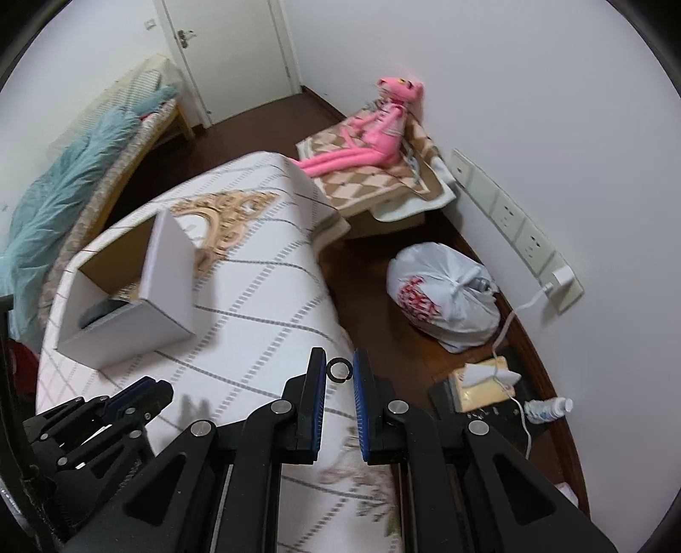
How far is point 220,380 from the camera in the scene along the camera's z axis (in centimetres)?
19.0

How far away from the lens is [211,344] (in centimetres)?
20.8

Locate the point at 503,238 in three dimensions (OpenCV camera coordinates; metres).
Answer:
(0.371, -0.114, 0.499)

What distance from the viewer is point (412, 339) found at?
24.76 inches

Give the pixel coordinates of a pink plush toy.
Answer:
(374, 127)

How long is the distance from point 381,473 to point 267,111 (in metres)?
2.348

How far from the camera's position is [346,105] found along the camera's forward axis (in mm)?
1133

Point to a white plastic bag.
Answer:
(447, 293)

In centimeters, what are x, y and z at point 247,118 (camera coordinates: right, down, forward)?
(-76.0, -142.1, 174.1)

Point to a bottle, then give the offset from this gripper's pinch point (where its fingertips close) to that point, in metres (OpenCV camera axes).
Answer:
[549,408], offset (0.434, 0.210, 0.239)

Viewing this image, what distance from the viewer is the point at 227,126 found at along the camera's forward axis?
1.725 metres

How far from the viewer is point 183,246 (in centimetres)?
24.2

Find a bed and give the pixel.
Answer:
(64, 204)

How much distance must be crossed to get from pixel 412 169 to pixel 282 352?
63.8cm

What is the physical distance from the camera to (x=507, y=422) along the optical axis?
44.7 cm

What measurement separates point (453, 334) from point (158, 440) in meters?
0.555

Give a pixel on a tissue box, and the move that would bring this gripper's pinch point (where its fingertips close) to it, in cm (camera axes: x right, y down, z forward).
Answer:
[483, 387], offset (29.9, 16.7, 32.9)

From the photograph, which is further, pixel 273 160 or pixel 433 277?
pixel 433 277

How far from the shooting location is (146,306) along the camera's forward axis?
0.161 meters

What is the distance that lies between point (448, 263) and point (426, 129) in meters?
0.396

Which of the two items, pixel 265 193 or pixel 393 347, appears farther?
pixel 393 347

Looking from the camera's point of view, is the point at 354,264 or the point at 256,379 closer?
the point at 256,379
